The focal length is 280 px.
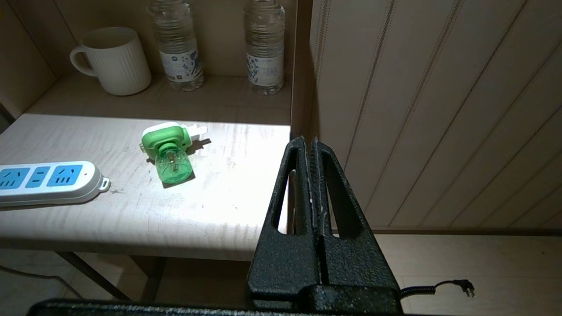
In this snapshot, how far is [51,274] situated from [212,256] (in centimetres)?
112.7

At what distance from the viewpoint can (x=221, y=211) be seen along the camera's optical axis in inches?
15.23

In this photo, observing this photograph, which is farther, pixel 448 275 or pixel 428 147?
pixel 448 275

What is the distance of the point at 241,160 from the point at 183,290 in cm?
89.2

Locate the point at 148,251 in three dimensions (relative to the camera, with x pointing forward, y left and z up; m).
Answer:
(0.386, 0.184, -0.128)

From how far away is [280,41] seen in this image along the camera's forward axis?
0.499m

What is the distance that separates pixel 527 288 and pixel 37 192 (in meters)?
1.645

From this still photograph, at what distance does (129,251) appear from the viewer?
0.388 m

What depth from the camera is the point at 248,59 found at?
531 millimetres

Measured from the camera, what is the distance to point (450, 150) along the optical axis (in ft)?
2.784

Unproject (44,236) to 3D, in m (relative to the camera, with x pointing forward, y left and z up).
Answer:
(0.375, 0.320, -0.104)

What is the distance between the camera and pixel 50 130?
0.484 meters

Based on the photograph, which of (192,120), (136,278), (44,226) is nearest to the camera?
(44,226)

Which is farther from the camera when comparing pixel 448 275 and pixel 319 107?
pixel 448 275

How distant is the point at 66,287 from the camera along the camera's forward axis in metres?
1.064

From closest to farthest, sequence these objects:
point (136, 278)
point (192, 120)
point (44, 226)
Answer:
point (44, 226)
point (192, 120)
point (136, 278)

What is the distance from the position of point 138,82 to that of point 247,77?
22.1cm

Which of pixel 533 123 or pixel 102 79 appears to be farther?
pixel 533 123

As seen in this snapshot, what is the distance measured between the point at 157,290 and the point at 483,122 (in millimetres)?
1250

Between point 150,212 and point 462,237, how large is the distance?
140.5cm

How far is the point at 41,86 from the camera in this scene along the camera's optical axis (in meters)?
0.547

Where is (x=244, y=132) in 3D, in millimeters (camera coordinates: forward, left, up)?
(492, 67, 45)

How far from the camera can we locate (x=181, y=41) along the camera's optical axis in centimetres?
50.4
